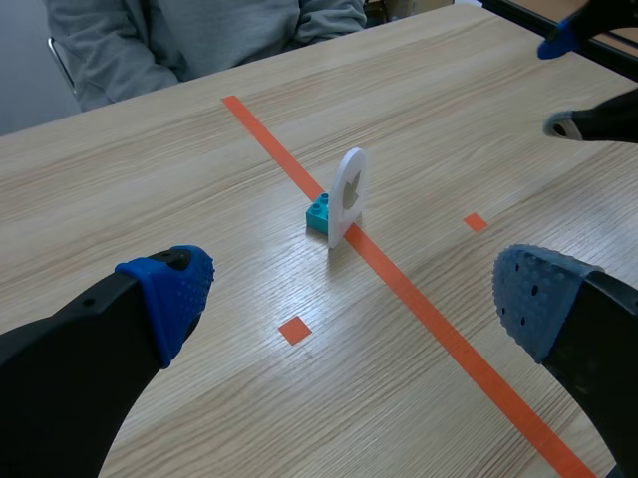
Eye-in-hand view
Query: How far does the surface at <357, 89> sit from the surface at <535, 284> in cm? Answer in JSON.
Result: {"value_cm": 49.8}
Query: From the viewpoint of this shot, is the surface at <357, 89> under 100 centimetres away? Answer in JSON.
Result: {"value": true}
Query: depth from camera for the surface at <535, 284>
Answer in cm. Answer in JSON.
Result: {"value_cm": 9.2}
Query: Need the farther of the surface at <435, 277> and the surface at <8, 83> from the camera. Answer in JSON.
Result: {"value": "surface at <8, 83>"}
Query: How much larger is the depth of the surface at <490, 124> than that of the surface at <257, 189> in cm? Answer in JSON.
Result: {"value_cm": 7.8}
Query: Range to the surface at <307, 184> in cm? Answer in JSON.
Result: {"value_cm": 42.3}
Query: Please compute the straight-line distance between the surface at <8, 83> and the surface at <490, 124>. Answer in cm. Answer in JSON.
Result: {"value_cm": 91.7}
